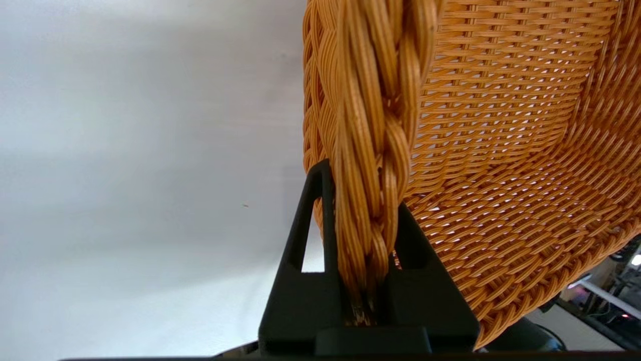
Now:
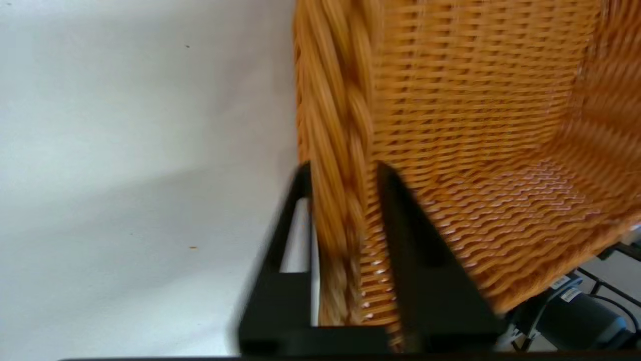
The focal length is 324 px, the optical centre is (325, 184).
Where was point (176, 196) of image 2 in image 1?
[246, 163]
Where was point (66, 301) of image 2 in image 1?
[151, 230]
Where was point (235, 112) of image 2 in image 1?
[300, 108]
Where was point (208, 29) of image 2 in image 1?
[298, 48]
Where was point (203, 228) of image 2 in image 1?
[256, 193]
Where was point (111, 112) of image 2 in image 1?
[226, 91]
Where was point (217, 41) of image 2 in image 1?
[302, 57]
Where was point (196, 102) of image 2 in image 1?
[278, 95]
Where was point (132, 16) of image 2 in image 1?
[258, 31]
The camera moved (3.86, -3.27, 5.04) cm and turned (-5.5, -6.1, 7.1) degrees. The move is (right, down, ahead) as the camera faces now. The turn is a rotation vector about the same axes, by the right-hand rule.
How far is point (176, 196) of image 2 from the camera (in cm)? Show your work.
Same point in image 1: (246, 163)
Lens distortion: small
Without the rotation = (246, 163) rotated by (5.5, 6.1, -7.1) degrees = (277, 140)
Shift in x = 277 - 176 = 101 px
Pixels from centre = 277 - 325 = -48 px
Depth = (focal length * move right - pixels from centre * move ahead) / shift = (324 * 3.86 - (-48) * 5.04) / 101 = (1250.64 - (-241.92)) / 101 = 1492.56 / 101 = 14.8 cm
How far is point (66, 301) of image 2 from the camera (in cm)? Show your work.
Same point in image 1: (151, 230)
Lens distortion: small
Without the rotation = (151, 230) rotated by (5.5, 6.1, -7.1) degrees = (199, 215)
Shift in x = 199 - 66 = 133 px
Pixels from centre = 199 - 325 = -126 px
Depth = (focal length * move right - pixels from centre * move ahead) / shift = (324 * 3.86 - (-126) * 5.04) / 133 = (1250.64 - (-635.04)) / 133 = 1885.68 / 133 = 14.2 cm
